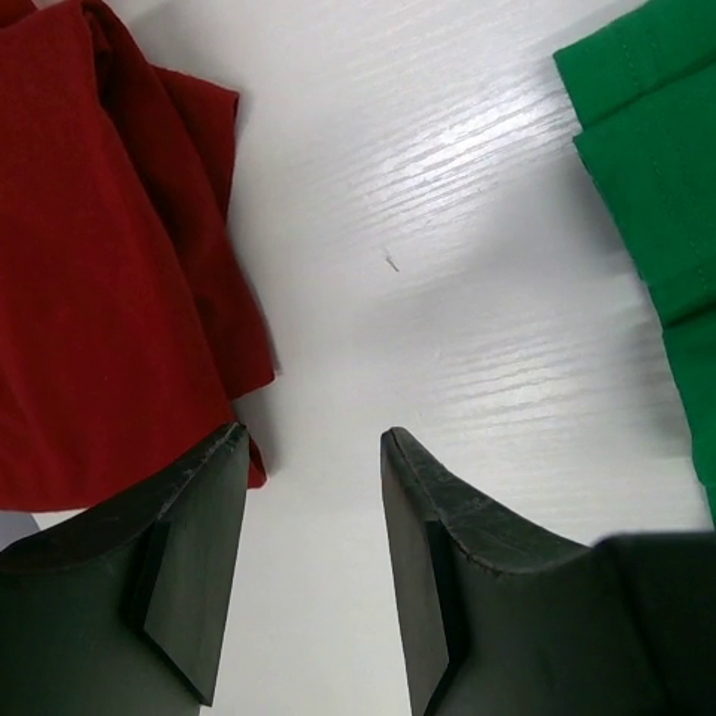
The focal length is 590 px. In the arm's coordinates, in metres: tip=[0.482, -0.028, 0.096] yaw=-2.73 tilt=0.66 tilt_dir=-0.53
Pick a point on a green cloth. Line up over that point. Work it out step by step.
Green cloth: pixel (688, 90)
Going straight down, the gripper lands at: (402, 341)
Offset right in the picture ≈ 0.076 m
Offset up in the picture ≈ 0.081 m
Picture right, in the arm's axes = (cos(yaw), sin(yaw)) = (cos(-2.73), sin(-2.73)) = (-0.916, -0.400)
Picture up, in the arm's axes = (-sin(yaw), cos(yaw)) = (0.400, -0.916)
Move = offset right · picture right + offset up · picture up = 0.076 · (-0.916, -0.400) + 0.081 · (0.400, -0.916) = (-0.037, -0.105) m
New position = tip + move = (0.482, -0.028) + (-0.037, -0.105) = (0.445, -0.133) m
Length of the move = √((-0.037)² + (-0.105)²) = 0.111 m
Lined up before the move (within 0.02 m)? 0.111 ≥ 0.02, so no
